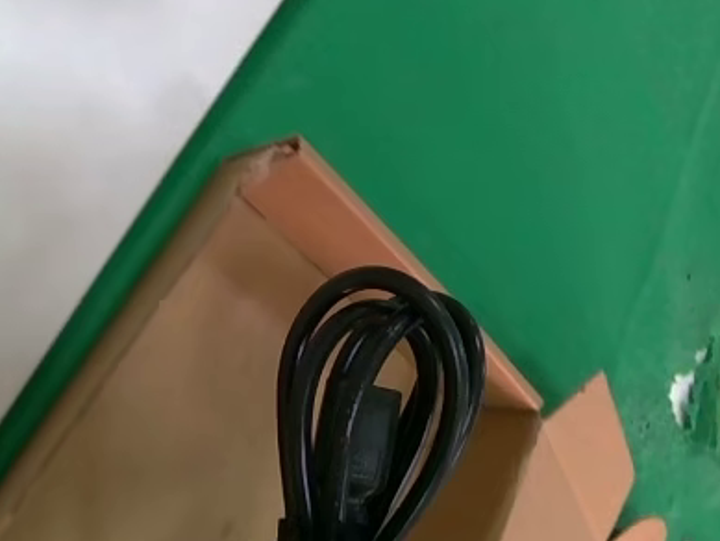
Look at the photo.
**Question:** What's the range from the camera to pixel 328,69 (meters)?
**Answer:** It's about 0.324 meters away.

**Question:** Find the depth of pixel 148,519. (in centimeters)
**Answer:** The camera is 26.2 centimeters from pixel 148,519.

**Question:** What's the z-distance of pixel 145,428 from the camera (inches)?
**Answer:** Approximately 10.3 inches.

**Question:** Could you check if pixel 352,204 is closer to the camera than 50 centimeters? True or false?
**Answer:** True

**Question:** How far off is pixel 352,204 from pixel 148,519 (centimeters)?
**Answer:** Straight line: 13.9 centimeters.

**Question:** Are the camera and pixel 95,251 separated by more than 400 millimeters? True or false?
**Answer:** False

